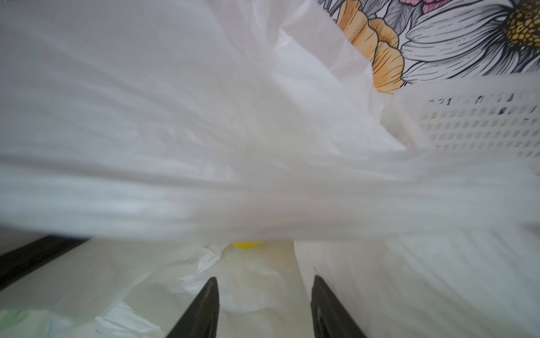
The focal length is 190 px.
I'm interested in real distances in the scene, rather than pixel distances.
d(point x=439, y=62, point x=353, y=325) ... 479 mm
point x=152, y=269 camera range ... 229 mm
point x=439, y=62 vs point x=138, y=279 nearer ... Point x=138, y=279
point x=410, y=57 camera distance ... 368 mm
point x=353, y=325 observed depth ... 63 mm
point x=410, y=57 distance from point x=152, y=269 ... 548 mm
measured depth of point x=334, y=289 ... 198 mm
